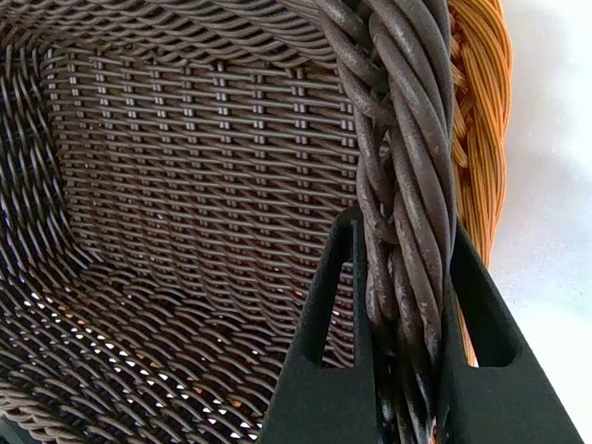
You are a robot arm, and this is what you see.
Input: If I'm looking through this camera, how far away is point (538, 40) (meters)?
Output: 0.185 m.
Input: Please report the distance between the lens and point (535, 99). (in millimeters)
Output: 193 mm.
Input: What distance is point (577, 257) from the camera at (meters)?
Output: 0.202 m.
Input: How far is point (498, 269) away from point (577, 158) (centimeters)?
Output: 6.6 cm.
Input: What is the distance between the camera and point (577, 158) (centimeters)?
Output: 18.9 cm.
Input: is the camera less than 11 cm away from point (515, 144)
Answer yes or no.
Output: No.
